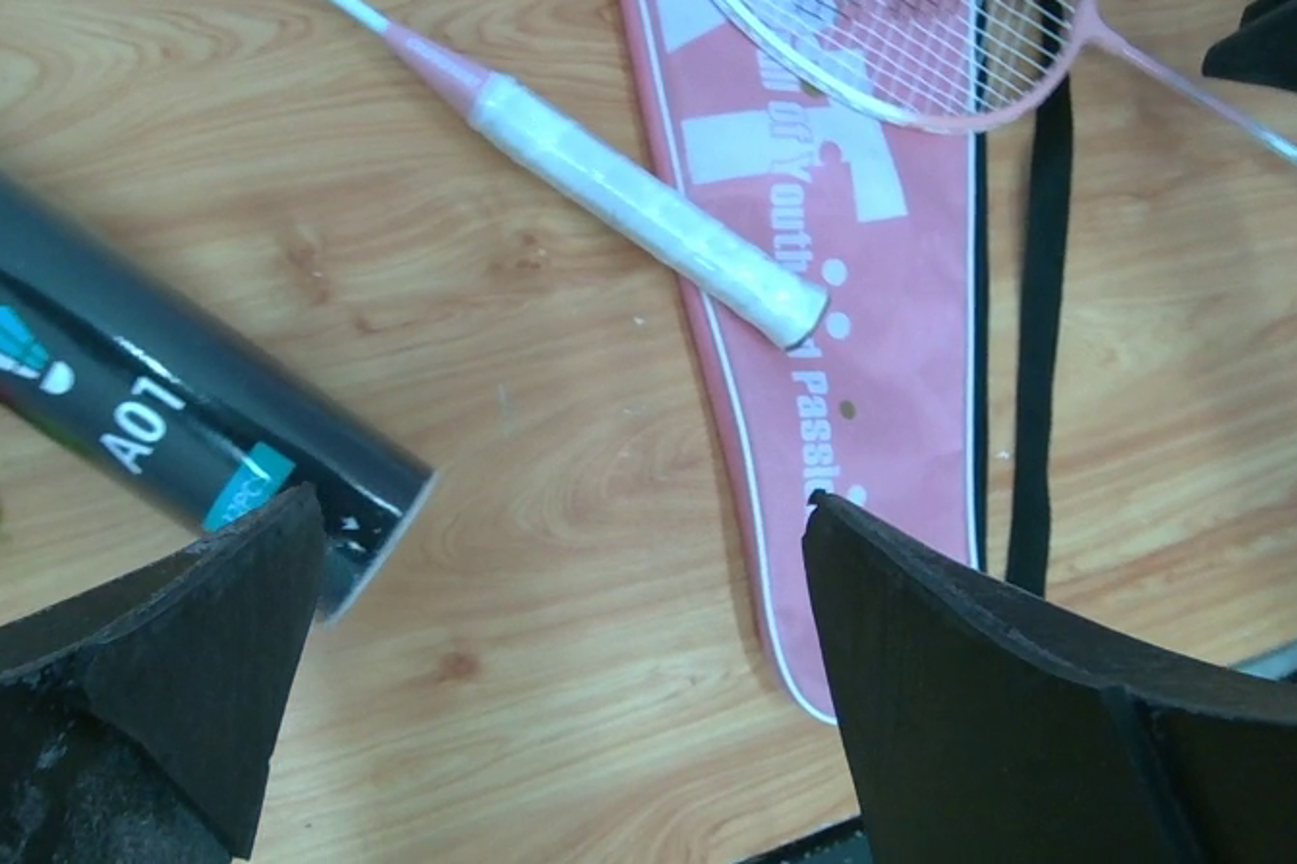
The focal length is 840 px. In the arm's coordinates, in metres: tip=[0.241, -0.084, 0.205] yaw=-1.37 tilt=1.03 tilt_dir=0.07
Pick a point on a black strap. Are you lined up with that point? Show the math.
Black strap: pixel (1054, 115)
Going straight down, the gripper lands at: (461, 509)
Error right in the image ≈ 0.292 m
Error up in the image ≈ 0.200 m
Image right, in the arm's axes = (cos(yaw), sin(yaw)) = (cos(-1.37), sin(-1.37)) = (0.199, -0.980)
Image up, in the arm's axes = (-sin(yaw), cos(yaw)) = (0.980, 0.199)
Move = error right × image right + error up × image up = 0.292 × (0.199, -0.980) + 0.200 × (0.980, 0.199) = (0.254, -0.246) m
New position = tip + move = (0.241, -0.084) + (0.254, -0.246) = (0.495, -0.330) m
Length of the move = √(0.254² + (-0.246)²) = 0.354 m
Lined up (within 0.02 m)? 0.354 ≥ 0.02, so no
